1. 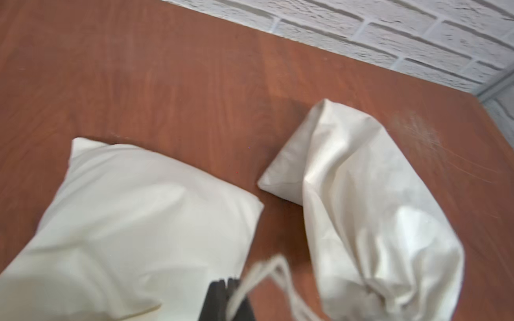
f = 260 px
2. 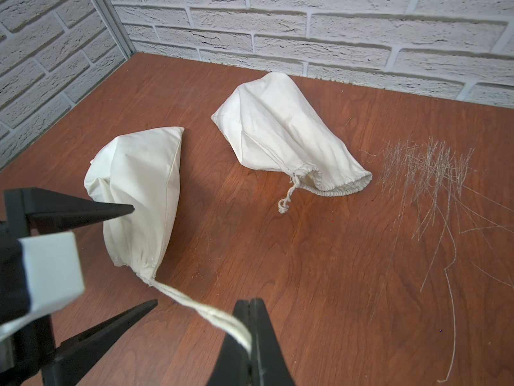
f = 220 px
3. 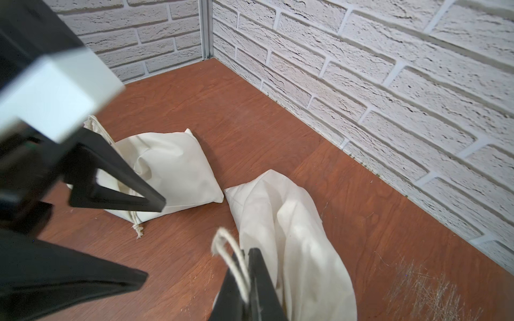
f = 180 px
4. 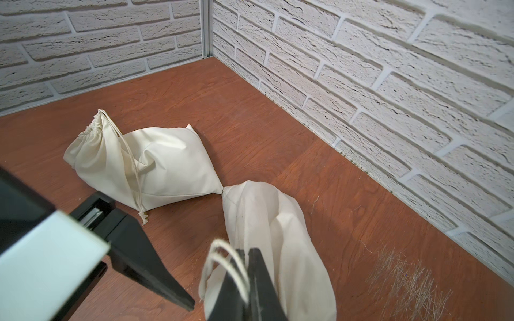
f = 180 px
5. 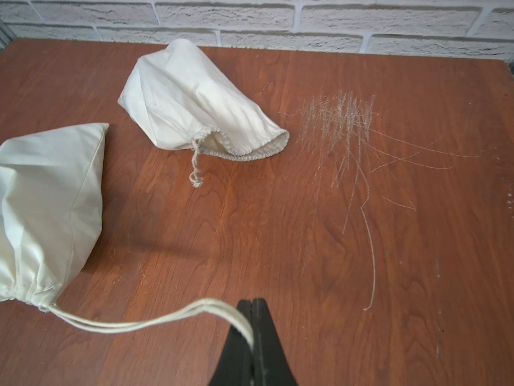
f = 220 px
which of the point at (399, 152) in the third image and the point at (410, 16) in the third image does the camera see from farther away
the point at (399, 152) in the third image
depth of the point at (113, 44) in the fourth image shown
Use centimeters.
53.7 centimeters
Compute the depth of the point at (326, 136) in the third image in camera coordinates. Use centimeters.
52.4 centimeters
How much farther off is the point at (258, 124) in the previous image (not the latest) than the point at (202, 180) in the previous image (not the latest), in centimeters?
18.1 centimeters
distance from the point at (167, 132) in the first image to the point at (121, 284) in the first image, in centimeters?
17.0 centimeters
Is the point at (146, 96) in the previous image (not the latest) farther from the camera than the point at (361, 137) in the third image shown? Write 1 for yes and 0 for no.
1
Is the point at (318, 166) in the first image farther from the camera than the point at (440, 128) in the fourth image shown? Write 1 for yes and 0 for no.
0
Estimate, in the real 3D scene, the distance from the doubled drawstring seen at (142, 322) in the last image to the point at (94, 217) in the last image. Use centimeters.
14.6 centimeters
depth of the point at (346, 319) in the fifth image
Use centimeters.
24.0 centimeters
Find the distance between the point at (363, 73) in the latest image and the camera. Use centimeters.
40.9 centimeters
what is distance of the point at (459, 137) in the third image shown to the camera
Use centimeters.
32.5 centimeters
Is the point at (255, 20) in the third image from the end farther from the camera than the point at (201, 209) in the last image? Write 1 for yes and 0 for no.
1
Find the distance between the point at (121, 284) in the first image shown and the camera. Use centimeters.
16.6 centimeters
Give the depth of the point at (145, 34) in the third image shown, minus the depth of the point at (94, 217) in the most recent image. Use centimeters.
27.1 centimeters
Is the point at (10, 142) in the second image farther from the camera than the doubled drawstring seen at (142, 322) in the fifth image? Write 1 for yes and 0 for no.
1
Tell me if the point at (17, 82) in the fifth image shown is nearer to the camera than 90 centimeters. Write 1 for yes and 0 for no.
1
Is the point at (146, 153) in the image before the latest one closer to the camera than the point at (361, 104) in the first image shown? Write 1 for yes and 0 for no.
1
